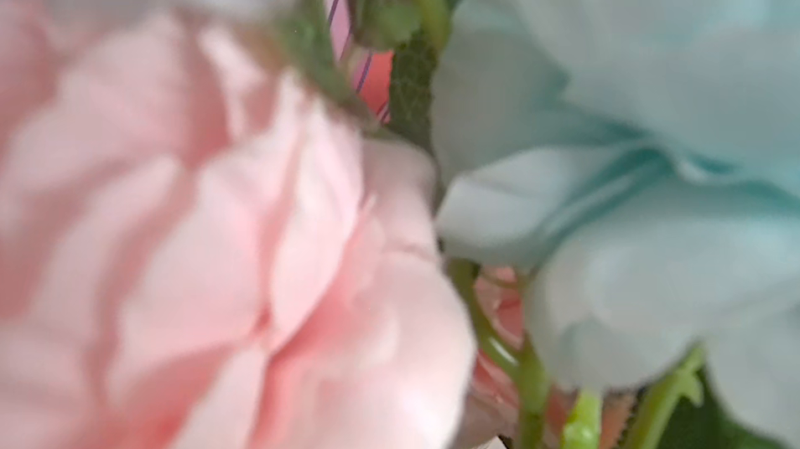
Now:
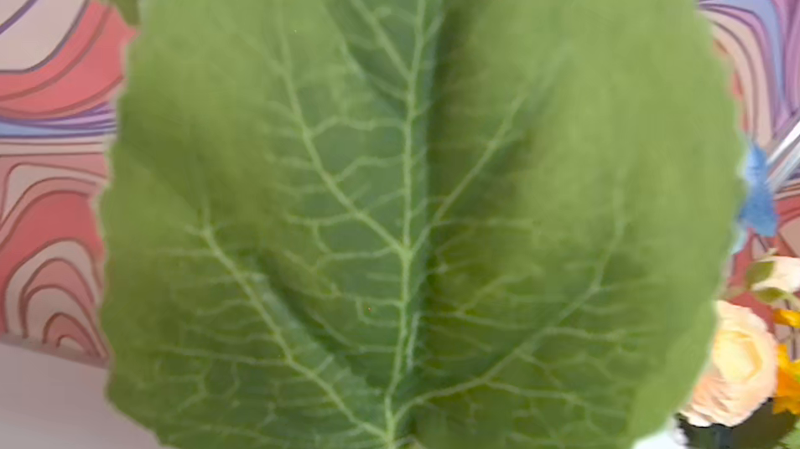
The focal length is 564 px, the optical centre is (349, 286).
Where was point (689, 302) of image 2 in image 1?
moved
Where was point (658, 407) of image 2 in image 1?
moved
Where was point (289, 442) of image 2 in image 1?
moved
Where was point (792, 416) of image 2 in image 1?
out of view
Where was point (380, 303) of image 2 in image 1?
moved
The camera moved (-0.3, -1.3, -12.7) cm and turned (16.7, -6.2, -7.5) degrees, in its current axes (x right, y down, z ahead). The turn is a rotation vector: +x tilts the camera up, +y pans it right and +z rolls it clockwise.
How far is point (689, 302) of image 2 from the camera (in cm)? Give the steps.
Match in image 1: it moved, so can't triangulate
Depth by eye ≈ 6.1 cm
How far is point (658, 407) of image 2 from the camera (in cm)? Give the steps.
Match in image 1: it moved, so can't triangulate
Depth by eye ≈ 6.6 cm
